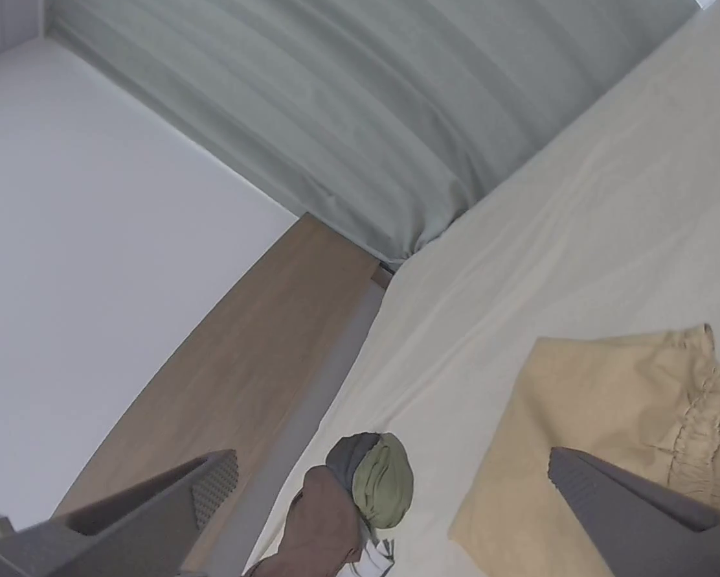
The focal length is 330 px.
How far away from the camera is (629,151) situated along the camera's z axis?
17.86 inches

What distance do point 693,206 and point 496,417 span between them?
0.354 m

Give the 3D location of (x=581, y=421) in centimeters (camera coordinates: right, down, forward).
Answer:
(18.7, 11.5, 23.9)

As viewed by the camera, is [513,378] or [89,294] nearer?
[513,378]

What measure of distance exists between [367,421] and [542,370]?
1.534 ft

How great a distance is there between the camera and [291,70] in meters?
1.054

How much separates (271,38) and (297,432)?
1309 millimetres

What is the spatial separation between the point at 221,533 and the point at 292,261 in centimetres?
93.8

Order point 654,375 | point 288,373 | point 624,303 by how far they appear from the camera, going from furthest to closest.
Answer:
point 288,373
point 624,303
point 654,375

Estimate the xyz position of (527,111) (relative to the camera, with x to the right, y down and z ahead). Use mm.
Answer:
(491, -531, 855)

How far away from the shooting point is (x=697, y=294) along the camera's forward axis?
22.3cm

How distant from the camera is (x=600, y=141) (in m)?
0.566

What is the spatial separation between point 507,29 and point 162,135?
4.826ft

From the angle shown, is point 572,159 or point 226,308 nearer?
point 572,159

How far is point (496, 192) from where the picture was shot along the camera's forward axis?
98.8 centimetres

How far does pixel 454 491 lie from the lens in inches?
14.28

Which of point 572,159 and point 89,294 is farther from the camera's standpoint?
point 89,294

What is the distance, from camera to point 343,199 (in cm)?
134.9

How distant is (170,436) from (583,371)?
99.1 centimetres

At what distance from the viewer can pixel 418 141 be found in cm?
104.0

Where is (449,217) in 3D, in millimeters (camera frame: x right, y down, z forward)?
(323, -259, 1184)

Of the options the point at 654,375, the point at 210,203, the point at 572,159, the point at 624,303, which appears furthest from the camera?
the point at 210,203

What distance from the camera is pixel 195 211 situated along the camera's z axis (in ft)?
4.207
